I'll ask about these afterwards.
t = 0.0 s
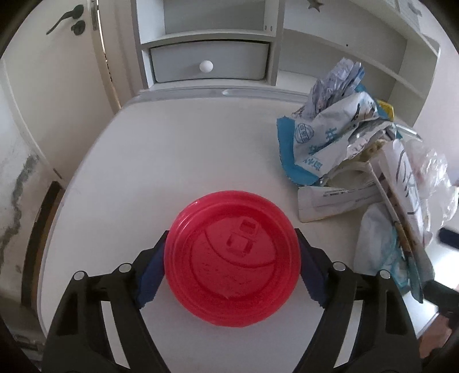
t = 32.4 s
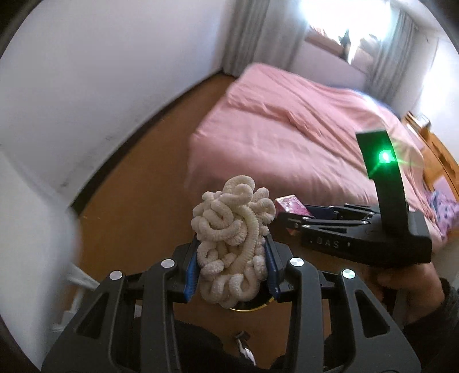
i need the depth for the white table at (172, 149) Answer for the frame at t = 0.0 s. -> 18.1 cm
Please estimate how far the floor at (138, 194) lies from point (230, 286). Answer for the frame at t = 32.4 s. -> 88.7 cm
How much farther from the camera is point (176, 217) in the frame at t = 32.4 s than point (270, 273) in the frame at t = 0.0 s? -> 70.4 cm
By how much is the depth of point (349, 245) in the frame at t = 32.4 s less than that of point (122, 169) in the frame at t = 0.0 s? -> 5.8 cm
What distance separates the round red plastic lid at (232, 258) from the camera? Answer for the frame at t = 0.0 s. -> 10.0 cm
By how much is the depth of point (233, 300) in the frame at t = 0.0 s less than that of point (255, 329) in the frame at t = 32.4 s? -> 44.7 cm
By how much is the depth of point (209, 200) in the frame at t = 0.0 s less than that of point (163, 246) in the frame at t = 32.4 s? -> 58.7 cm
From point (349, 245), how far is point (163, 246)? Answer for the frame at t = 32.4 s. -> 73.6 cm
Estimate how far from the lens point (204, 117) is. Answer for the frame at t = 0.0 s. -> 21.9 cm
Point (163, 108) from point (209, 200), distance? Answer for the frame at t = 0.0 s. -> 20.4 cm
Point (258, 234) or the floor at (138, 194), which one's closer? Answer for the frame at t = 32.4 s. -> point (258, 234)
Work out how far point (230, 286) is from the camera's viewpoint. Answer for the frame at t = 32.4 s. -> 8.3 cm
